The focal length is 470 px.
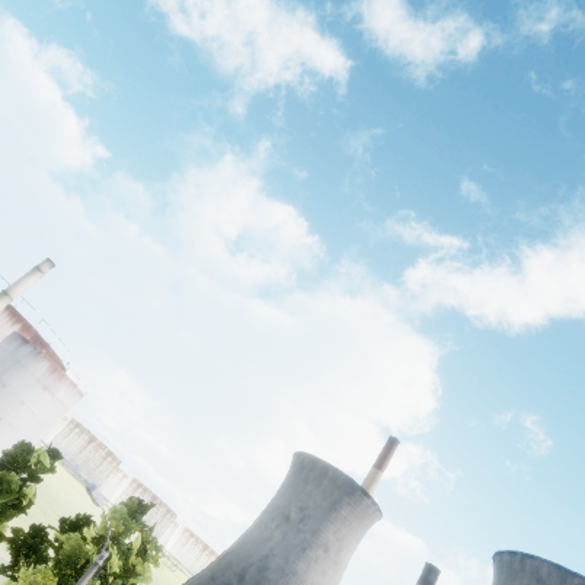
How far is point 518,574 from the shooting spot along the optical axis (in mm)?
78718

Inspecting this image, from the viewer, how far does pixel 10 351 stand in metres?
57.2

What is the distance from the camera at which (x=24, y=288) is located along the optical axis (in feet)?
182

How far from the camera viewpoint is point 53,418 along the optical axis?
5931cm

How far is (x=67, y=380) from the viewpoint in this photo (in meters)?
59.2

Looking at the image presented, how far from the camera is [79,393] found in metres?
61.7

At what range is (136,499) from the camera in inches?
855

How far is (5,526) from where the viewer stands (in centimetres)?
2718

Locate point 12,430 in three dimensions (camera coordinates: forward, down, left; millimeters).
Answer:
(54794, 16797, 34376)

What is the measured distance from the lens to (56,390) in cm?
5822
